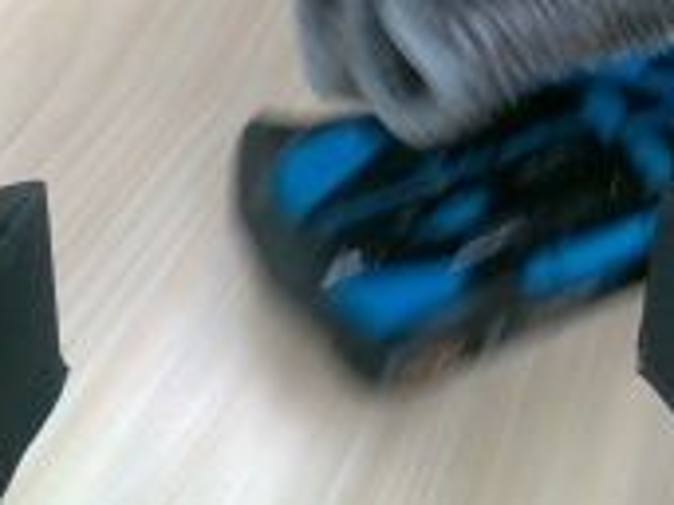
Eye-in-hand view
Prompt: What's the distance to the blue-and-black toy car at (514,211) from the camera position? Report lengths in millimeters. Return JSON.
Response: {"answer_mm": 203}

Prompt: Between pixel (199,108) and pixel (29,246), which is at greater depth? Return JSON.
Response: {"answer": "pixel (199,108)"}

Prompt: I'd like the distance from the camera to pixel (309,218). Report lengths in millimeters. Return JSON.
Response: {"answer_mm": 195}

